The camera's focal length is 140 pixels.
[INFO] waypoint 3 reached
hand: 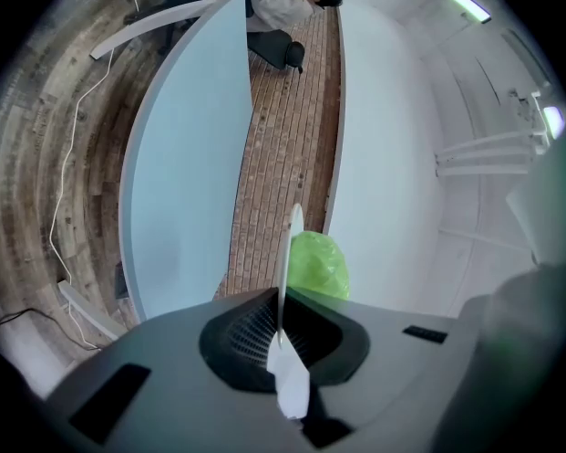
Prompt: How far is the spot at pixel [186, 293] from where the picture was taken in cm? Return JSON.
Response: {"value_cm": 34.6}

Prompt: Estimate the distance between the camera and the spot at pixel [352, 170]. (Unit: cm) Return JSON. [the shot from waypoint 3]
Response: {"value_cm": 85.7}

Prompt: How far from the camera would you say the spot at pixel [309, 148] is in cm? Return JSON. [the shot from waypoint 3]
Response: {"value_cm": 91.8}

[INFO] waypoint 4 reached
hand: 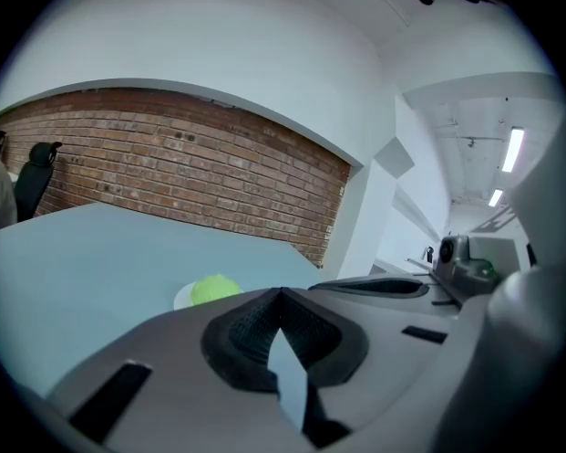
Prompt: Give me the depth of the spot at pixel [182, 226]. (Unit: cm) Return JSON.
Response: {"value_cm": 57.3}

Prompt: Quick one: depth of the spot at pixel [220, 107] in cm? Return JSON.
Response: {"value_cm": 54.4}

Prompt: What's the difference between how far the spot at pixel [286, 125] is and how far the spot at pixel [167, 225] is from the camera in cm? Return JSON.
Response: {"value_cm": 12.3}

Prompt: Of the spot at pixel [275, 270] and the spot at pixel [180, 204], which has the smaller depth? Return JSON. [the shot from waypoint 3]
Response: {"value": "spot at pixel [180, 204]"}

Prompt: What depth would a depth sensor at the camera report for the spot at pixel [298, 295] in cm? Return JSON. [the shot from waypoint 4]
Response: {"value_cm": 9.5}

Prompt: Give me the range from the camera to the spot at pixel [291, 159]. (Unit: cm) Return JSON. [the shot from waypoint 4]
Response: {"value_cm": 76.9}

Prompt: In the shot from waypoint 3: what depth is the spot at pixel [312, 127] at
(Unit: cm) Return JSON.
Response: {"value_cm": 89.1}

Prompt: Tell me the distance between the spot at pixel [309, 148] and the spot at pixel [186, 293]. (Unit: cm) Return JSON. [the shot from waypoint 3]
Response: {"value_cm": 108.4}

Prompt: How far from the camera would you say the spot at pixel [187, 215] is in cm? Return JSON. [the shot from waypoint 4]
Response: {"value_cm": 62.4}

